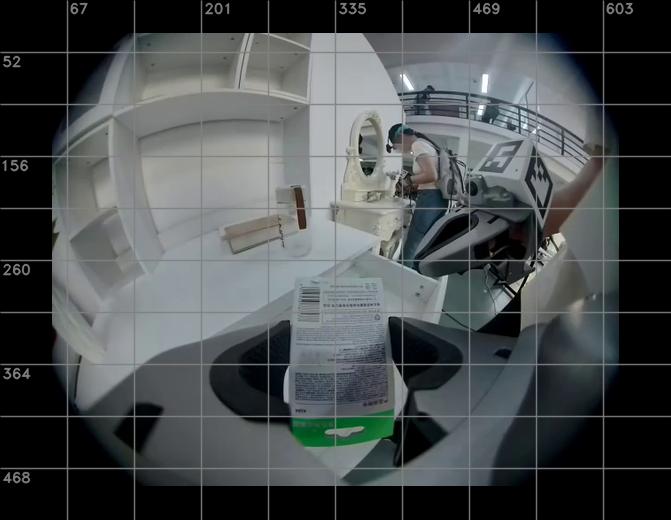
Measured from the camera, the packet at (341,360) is 7.3cm away.
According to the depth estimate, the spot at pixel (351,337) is 8.2cm from the camera.
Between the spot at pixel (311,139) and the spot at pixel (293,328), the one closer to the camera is the spot at pixel (293,328).
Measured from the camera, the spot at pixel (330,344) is 7.8cm away.
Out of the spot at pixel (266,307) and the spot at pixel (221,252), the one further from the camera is the spot at pixel (221,252).
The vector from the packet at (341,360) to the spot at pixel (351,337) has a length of 1.6cm.
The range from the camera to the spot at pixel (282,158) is 61.2cm.
